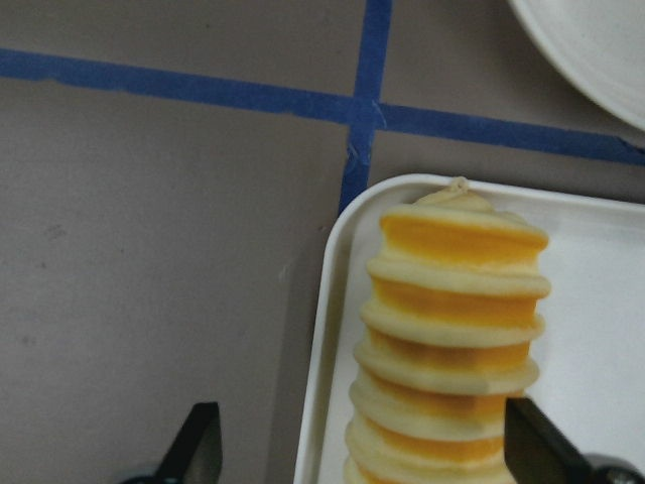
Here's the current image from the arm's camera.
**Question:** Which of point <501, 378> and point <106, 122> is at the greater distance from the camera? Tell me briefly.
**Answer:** It would be point <106, 122>.

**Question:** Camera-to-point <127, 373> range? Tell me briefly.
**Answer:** 19.0 centimetres, roughly.

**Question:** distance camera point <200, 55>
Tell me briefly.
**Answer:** About 17.3 centimetres from the camera.

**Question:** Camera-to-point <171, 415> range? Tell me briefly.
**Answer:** 19.4 centimetres, roughly.

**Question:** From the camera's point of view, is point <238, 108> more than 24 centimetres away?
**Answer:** no

